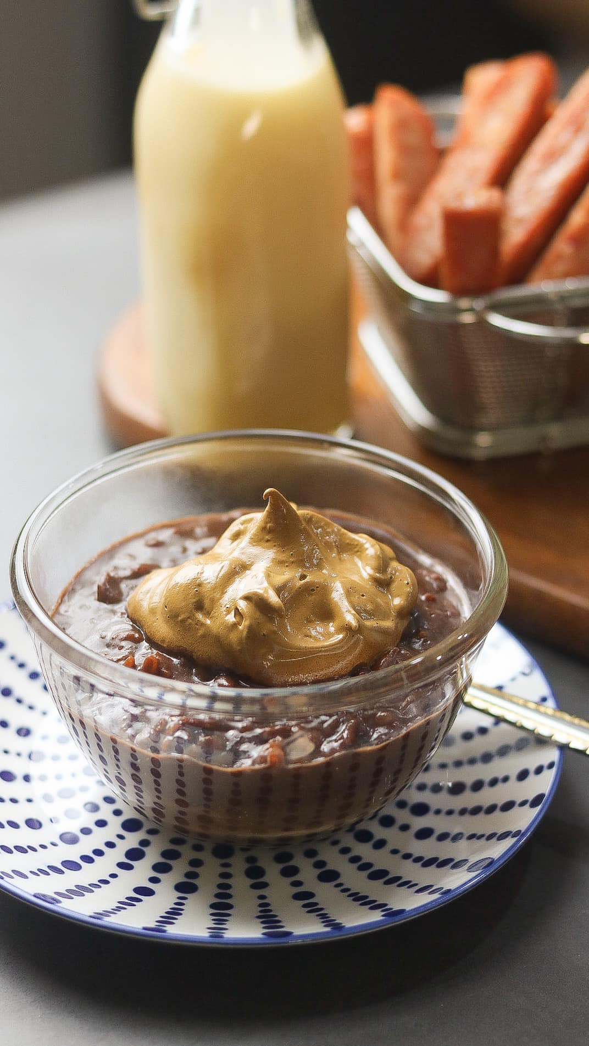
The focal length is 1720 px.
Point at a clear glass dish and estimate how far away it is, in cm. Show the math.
Location: (178, 715)
Endpoints: (27, 623), (476, 653)
Size in the image = √((476 − 27)² + (653 − 623)²) = 450 px
Actual size ≈ 11.1 cm
Distance = focal length × actual size ÷ size in the image = 1720 × 11.1 ÷ 450 = 42.4 cm
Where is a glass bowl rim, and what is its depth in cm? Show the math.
Location: (228, 697)
Endpoints: (15, 592), (505, 588)
Size in the image = √((505 − 15)² + (592 − 588)²) = 490 px
Actual size ≈ 11.9 cm
Distance = focal length × actual size ÷ size in the image = 1720 × 11.9 ÷ 490 = 41.8 cm
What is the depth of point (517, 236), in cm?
58.3
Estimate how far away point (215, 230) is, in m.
0.558
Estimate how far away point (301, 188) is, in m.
0.556
